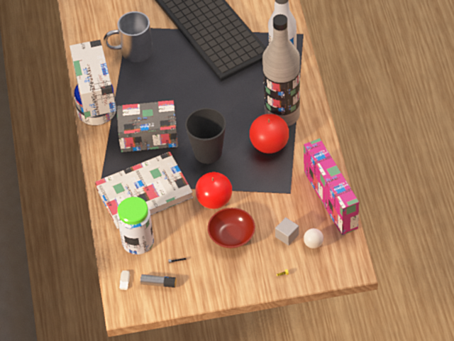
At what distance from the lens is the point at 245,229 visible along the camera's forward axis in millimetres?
3114

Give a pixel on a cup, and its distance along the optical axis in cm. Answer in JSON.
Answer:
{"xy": [206, 133], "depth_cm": 323.6}

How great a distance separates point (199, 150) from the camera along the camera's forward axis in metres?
3.178

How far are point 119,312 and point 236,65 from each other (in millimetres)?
655

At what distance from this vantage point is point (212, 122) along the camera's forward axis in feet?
10.525

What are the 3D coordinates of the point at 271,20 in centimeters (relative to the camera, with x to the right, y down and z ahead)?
(9.4, -31.7, 324.4)

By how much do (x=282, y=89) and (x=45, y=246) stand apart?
3.701 ft

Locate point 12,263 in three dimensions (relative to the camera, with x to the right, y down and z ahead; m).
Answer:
(-0.494, 0.215, 3.520)

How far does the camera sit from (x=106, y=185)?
10.416 ft

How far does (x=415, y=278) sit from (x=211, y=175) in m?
1.005

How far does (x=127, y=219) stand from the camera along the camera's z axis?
3.001 metres

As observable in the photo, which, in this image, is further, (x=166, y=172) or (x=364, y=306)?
(x=364, y=306)

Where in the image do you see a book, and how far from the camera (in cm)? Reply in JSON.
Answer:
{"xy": [146, 185], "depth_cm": 317.1}

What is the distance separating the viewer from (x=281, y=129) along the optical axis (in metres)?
3.183

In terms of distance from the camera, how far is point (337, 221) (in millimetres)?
3093

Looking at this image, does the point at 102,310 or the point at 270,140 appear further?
the point at 102,310

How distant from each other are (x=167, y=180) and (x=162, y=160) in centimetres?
5.1

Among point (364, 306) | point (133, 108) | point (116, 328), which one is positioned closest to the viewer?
point (116, 328)

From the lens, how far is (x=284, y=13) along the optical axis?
10.540ft
